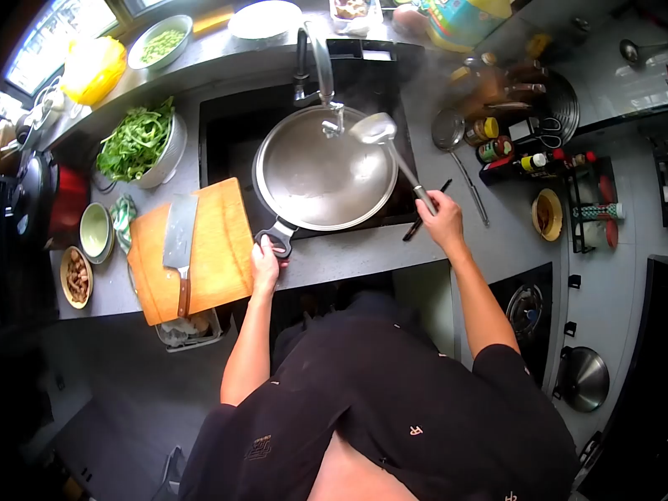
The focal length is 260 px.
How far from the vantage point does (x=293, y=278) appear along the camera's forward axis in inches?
25.75

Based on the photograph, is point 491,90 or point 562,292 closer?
point 491,90

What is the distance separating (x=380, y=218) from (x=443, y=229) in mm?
218

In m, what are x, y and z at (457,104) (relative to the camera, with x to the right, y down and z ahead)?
(0.351, -0.435, 0.605)

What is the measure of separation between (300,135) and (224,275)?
423 millimetres

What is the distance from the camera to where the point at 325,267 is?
2.168 feet

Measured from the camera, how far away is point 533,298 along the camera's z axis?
0.72 m

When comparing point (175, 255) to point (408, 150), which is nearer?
point (175, 255)

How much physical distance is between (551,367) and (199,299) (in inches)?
58.90

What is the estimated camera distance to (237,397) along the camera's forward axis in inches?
14.22

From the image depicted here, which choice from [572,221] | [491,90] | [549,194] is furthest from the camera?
[549,194]

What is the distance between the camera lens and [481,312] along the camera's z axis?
0.39 meters

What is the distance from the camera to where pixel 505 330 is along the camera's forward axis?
0.36 metres

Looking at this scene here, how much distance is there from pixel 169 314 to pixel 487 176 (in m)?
1.05

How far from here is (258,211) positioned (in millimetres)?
845

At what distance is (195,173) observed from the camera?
0.61 m

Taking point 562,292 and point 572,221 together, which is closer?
point 572,221

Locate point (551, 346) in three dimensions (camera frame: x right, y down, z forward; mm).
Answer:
(1005, 457, 815)

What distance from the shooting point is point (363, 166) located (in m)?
0.70

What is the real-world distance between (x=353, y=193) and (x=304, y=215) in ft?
0.53

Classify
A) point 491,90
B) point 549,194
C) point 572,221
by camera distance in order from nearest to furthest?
point 491,90
point 572,221
point 549,194

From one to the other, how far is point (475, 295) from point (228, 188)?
0.61m

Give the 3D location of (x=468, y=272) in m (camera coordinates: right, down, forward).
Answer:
(0.248, 0.041, 0.429)
